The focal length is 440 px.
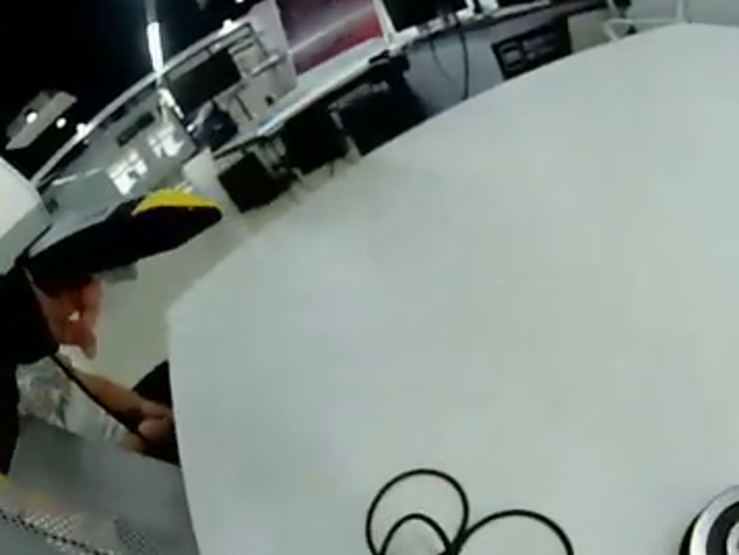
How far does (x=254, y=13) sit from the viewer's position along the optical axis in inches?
180.49

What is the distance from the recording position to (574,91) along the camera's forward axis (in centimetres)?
46.3

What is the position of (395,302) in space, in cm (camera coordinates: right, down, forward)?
(1.6, 1.5, 26.6)

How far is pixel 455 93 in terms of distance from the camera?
6.776 feet

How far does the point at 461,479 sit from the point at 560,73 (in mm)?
613

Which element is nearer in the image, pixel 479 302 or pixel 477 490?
pixel 477 490

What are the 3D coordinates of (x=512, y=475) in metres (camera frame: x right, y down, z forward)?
(0.052, 0.072, 0.142)

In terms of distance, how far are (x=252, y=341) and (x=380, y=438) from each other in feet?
0.531

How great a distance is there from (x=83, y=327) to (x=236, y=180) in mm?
3596

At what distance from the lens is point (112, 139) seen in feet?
14.742

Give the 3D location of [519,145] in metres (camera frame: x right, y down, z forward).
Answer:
(0.134, -0.129, 0.382)

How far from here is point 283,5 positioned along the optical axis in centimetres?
75.5

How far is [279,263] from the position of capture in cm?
41.1

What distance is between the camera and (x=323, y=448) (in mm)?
199

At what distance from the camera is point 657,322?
16.2 centimetres

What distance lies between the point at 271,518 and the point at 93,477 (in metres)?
0.127

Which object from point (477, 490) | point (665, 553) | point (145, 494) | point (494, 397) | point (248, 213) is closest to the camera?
point (665, 553)

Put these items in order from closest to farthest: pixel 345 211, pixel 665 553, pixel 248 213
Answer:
pixel 665 553
pixel 345 211
pixel 248 213

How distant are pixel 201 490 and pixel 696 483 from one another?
0.810 feet

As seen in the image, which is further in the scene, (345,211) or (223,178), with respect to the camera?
(223,178)

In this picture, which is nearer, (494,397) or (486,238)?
(494,397)

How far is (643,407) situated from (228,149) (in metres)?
0.676

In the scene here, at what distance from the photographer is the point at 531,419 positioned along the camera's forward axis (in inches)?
6.19
